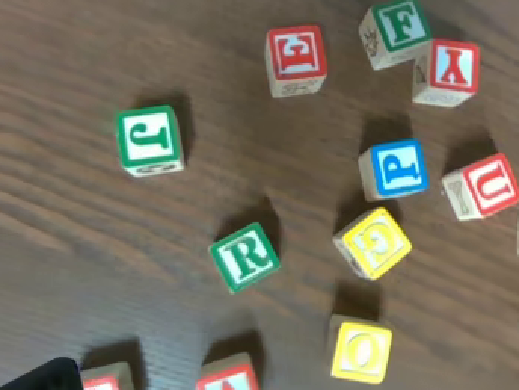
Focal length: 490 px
If the green-lettered cube near column 243, row 253 had been mistakenly moved to exactly where the block near column 394, row 29 is, which way would it need to go back in the image, right or left?
left

To push the green-lettered cube near column 243, row 253 away from the block near column 394, row 29, which side of the green-lettered cube near column 243, row 253 does my hand go on, left or right, from the camera's view?
right

Suppose you tipped the photo onto its side so its top edge faced right. Which of the green-lettered cube near column 243, row 253 or the block near column 394, row 29 would sit nearer the left edge?
the green-lettered cube

